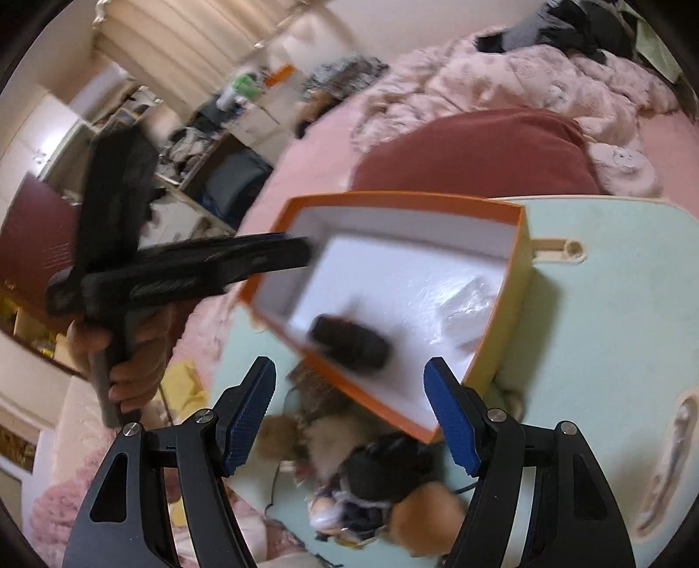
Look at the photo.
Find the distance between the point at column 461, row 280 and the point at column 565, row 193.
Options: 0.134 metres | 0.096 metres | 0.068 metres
0.134 metres
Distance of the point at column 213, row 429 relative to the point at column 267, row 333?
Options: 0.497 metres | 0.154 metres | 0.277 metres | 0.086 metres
0.277 metres
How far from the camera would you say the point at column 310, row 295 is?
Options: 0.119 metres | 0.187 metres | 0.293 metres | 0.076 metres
0.293 metres
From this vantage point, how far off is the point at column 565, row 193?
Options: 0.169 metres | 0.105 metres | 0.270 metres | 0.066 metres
0.169 metres
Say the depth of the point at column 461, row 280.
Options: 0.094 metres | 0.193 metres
0.193 metres
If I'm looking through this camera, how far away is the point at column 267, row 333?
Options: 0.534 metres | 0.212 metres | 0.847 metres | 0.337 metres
0.337 metres
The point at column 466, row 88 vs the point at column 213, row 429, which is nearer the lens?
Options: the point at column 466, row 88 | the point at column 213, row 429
the point at column 213, row 429
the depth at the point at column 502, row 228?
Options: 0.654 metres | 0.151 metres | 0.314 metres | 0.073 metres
0.151 metres
